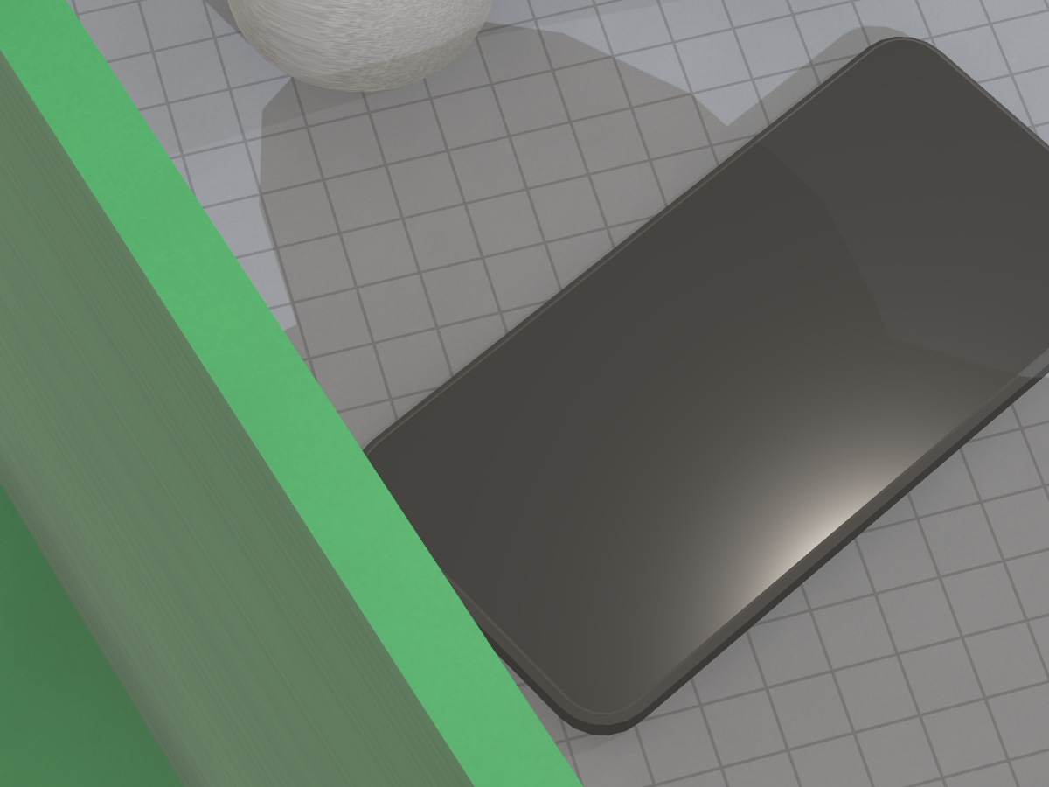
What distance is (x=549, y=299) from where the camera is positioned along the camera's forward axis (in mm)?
724

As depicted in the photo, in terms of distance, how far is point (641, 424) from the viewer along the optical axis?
0.702m

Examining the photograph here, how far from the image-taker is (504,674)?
17.56 inches

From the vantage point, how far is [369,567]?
1.484ft

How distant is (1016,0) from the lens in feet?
2.495

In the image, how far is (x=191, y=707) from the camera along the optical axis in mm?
614

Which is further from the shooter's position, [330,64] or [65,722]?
[330,64]

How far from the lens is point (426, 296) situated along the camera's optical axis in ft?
2.374

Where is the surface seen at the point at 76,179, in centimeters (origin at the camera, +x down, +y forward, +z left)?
(-2.9, 48.3, 6.0)

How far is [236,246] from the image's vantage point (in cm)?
72.8

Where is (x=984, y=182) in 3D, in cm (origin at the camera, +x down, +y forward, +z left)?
(-4.3, 72.9, -9.3)

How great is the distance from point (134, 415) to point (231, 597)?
0.099 feet

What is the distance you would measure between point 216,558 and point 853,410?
212mm

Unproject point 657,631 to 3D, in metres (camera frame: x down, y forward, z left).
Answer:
(0.045, 0.681, -0.025)

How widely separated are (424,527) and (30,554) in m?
0.076

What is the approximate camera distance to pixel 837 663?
688 mm

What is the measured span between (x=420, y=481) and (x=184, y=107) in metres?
0.103

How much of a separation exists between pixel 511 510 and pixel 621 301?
51 mm

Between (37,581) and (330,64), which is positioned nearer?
(37,581)

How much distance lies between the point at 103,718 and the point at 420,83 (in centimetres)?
15.5
